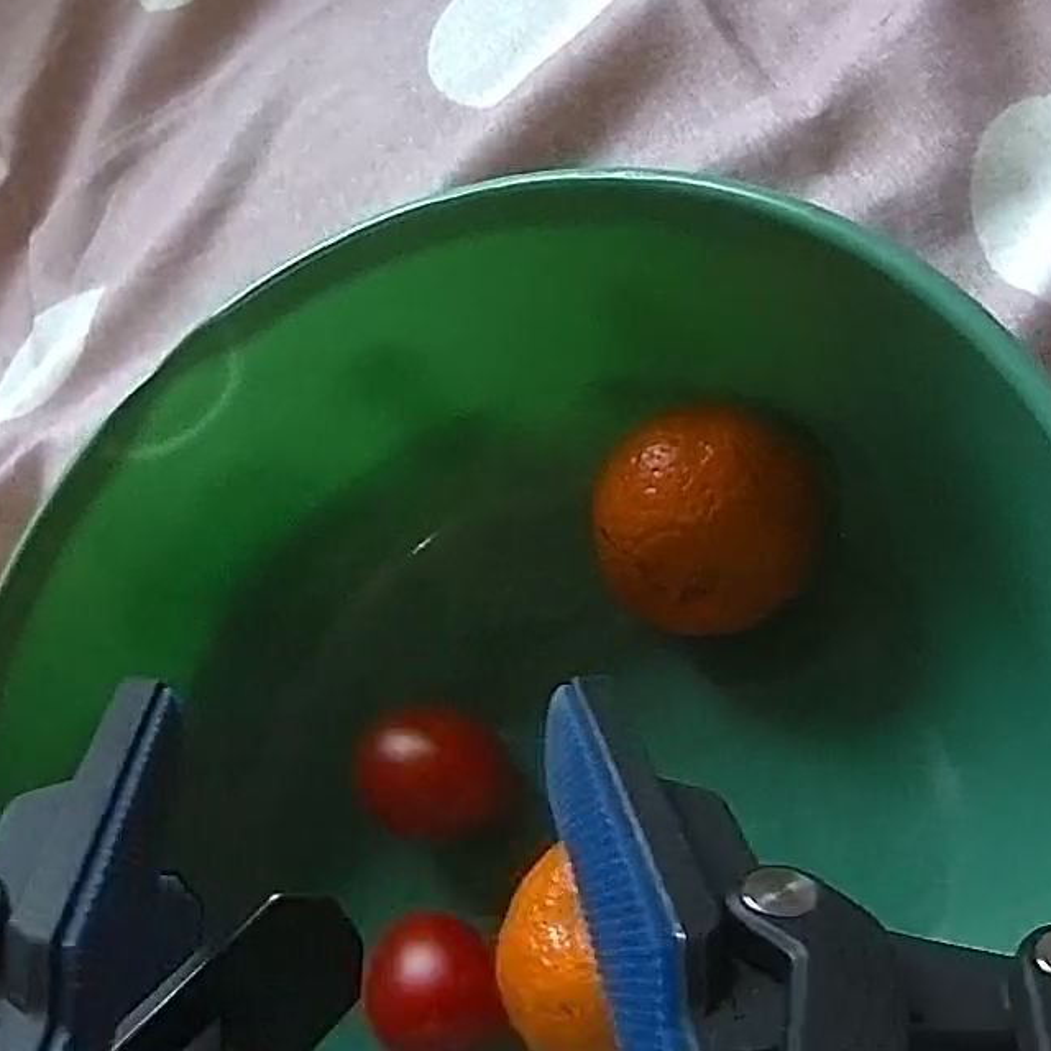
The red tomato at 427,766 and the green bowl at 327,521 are 6.2 centimeters apart.
